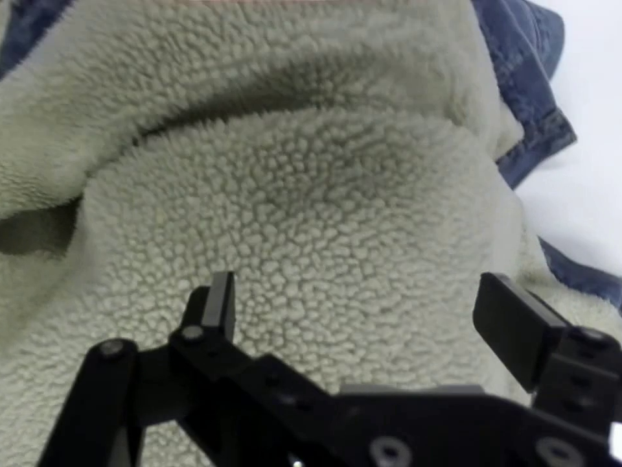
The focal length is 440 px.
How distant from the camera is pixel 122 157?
208 millimetres

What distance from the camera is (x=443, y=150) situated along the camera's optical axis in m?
0.20

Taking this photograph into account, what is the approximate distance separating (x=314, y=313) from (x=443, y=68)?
0.13 m

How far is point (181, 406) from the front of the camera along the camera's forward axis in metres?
0.11

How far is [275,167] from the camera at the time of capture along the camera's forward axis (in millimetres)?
177

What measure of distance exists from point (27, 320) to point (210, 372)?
15.8 centimetres

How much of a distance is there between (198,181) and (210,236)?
0.03m

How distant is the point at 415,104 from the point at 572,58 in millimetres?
424

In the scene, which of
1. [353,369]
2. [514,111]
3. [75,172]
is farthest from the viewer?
[514,111]

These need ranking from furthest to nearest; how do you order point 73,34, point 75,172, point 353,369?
1. point 75,172
2. point 73,34
3. point 353,369

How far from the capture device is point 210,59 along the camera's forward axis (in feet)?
0.58

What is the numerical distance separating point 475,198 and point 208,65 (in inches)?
5.26

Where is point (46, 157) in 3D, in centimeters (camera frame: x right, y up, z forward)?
(-15.1, 4.4, 24.0)

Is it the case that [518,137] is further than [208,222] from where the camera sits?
Yes

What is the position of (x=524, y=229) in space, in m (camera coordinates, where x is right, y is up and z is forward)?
(0.177, 0.003, 0.392)

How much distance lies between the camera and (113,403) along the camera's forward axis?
0.09 m

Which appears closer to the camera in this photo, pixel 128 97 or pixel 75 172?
pixel 128 97

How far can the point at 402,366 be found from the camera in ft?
0.59

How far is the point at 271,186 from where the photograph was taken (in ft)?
0.58

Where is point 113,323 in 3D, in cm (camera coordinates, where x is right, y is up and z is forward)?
(-8.0, -3.6, 17.3)

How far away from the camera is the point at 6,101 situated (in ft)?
0.71

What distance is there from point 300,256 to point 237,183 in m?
0.04

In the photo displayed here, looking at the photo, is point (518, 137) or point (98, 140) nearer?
point (98, 140)
